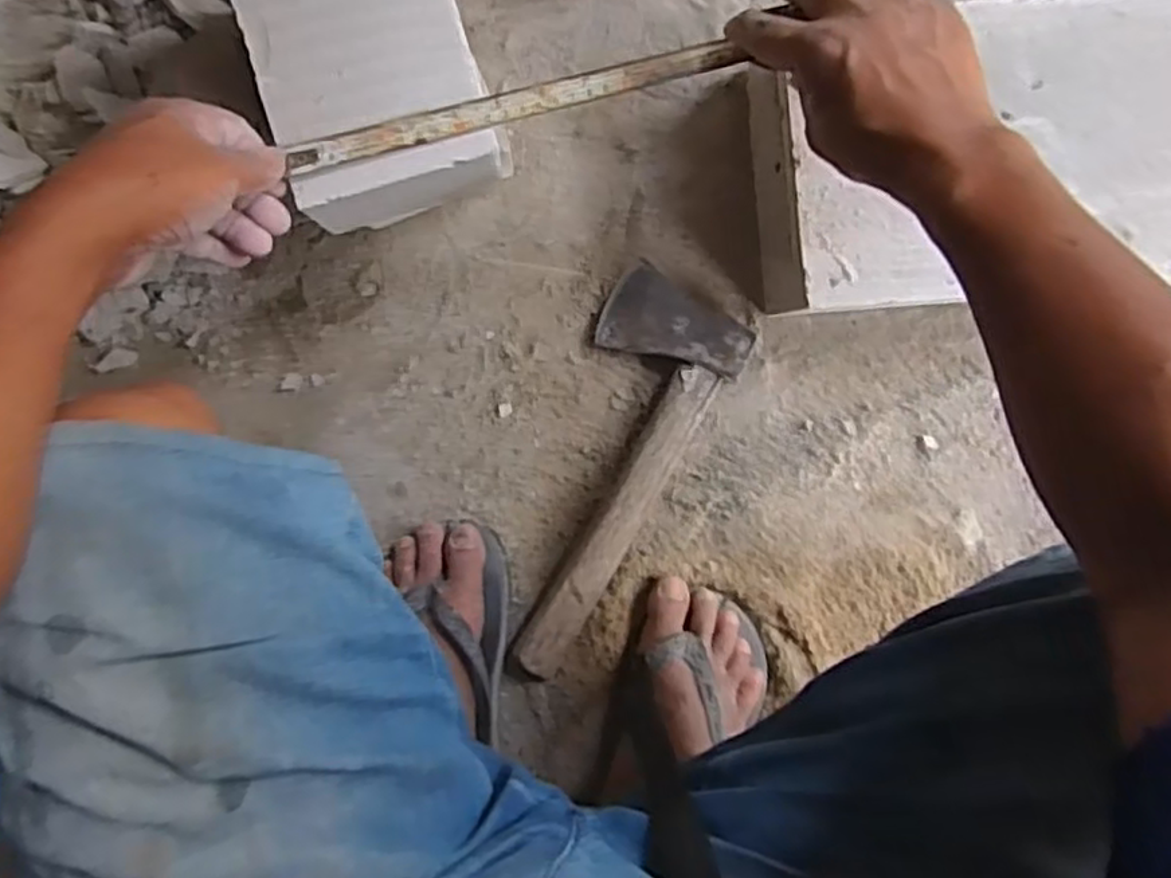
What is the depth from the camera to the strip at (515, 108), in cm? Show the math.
Opposite edges: (286, 164), (741, 49)
Real size across the view ≈ 26.5 cm
Size in pixels = √((741 - 286)² + (164 - 49)²) = 469 px
Focal length ≈ 850 px
Distance = focal length · real size / size in pixels = 850 · 26.5 / 469 = 48.0 cm
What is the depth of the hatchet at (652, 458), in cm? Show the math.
Opposite edges: (732, 314), (513, 671)
Real size across the view ≈ 32.2 cm
Size in pixels = √((732 - 513)² + (671 - 314)²) = 419 px
Distance = focal length · real size / size in pixels = 850 · 32.2 / 419 = 65.3 cm
